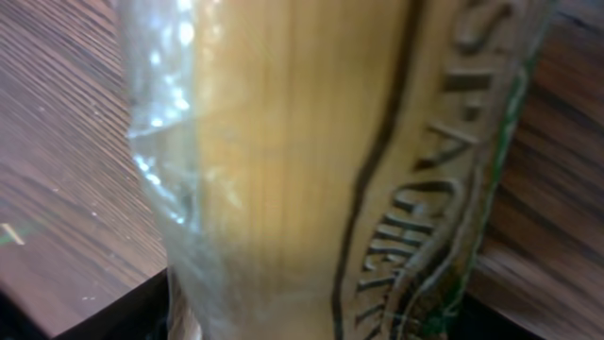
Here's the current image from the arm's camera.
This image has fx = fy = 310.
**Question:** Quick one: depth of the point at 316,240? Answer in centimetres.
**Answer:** 6.7

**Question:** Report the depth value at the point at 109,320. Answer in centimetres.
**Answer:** 6.0

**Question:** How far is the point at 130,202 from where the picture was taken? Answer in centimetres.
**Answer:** 15.0

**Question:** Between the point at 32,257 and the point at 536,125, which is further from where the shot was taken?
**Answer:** point at 32,257

